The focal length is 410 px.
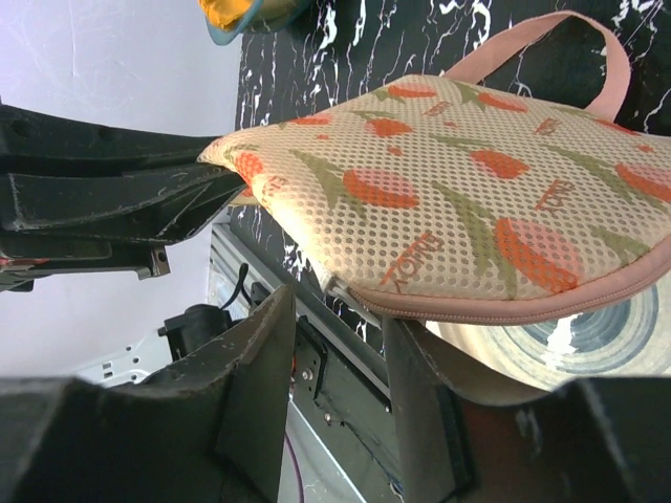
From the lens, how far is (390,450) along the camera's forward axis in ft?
1.30

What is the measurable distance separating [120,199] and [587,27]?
0.27 metres

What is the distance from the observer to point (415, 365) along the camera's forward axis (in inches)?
3.68

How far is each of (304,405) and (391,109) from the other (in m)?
0.42

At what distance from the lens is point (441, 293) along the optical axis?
0.12 metres

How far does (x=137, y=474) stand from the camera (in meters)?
0.04

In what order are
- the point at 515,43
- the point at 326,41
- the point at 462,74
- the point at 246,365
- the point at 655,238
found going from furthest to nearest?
the point at 326,41
the point at 462,74
the point at 515,43
the point at 655,238
the point at 246,365

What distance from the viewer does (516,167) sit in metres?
0.16

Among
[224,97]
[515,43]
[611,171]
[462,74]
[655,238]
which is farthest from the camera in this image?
[224,97]

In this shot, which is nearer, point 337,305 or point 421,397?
point 421,397

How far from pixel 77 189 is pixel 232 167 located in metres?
0.07

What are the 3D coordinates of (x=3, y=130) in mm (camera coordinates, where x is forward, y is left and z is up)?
(160, 132, 49)

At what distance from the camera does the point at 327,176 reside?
14.8 centimetres

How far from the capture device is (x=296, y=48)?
48.5 centimetres

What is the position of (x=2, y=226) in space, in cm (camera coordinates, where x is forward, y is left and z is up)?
(15.9, 13.2, 1.1)

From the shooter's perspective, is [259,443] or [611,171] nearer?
[259,443]

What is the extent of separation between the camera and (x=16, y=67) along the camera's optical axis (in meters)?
0.53

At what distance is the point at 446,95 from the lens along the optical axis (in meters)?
0.22

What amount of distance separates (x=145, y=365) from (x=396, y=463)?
284 mm

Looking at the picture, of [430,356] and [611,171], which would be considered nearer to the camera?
[430,356]

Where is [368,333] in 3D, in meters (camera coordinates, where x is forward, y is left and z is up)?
(0.415, -0.029, -0.079)

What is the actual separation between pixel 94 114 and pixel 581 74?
0.62 metres

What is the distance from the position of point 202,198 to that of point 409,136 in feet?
0.38
